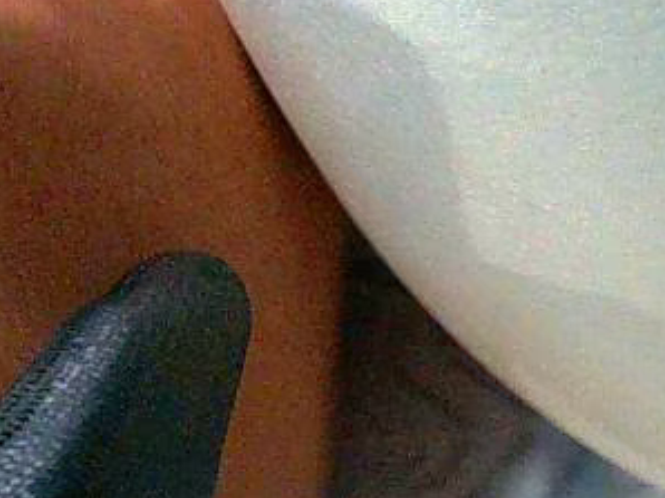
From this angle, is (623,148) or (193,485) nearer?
(193,485)

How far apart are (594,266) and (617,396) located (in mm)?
30

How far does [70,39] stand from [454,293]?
0.069 metres

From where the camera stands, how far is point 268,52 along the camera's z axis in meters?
0.129

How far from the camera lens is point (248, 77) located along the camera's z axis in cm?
14.5

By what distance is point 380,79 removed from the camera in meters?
0.117

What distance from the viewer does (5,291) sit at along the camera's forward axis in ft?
0.346

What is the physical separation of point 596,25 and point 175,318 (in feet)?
0.196

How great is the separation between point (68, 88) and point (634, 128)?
0.071 meters

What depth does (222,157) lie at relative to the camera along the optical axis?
0.450ft

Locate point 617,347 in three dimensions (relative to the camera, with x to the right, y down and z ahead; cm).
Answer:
(4.5, 1.6, 13.8)

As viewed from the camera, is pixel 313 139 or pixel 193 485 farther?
pixel 313 139

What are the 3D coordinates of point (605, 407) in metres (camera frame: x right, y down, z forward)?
(0.047, 0.027, 0.151)

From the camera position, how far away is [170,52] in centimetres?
13.1

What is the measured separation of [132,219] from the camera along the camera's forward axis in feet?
0.387

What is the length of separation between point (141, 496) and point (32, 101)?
54 mm

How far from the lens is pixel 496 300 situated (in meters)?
0.140

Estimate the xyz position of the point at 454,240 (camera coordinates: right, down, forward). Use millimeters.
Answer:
(18, -1, 134)

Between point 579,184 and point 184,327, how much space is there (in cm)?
6.0

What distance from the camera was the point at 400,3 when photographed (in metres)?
0.111
